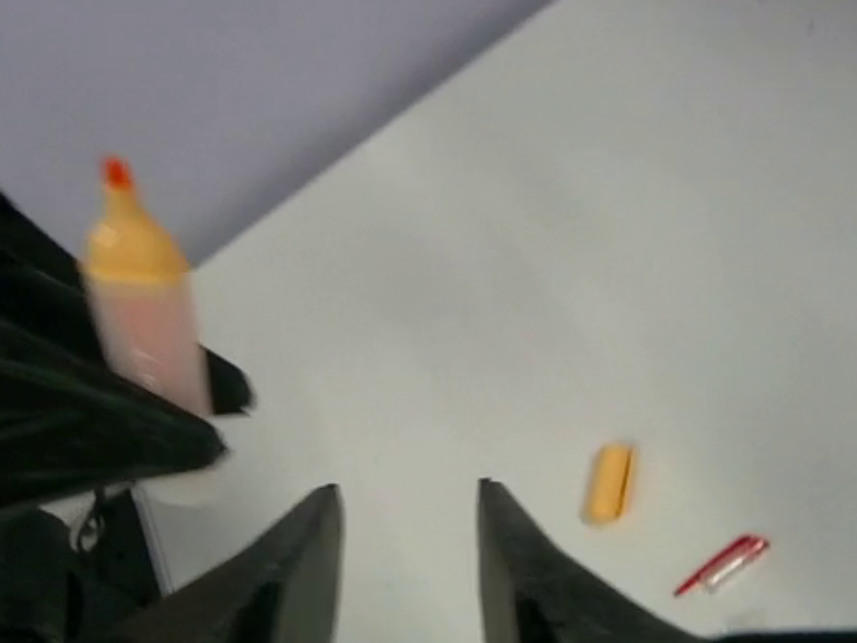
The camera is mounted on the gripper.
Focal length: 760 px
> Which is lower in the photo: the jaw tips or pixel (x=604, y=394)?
the jaw tips
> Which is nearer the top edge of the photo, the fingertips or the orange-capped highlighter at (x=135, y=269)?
the orange-capped highlighter at (x=135, y=269)
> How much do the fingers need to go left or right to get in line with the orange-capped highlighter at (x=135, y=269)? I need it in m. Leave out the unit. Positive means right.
-0.062
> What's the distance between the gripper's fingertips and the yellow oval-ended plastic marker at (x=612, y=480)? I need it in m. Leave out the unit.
0.264
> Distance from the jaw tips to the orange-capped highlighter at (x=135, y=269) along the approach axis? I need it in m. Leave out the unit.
0.050
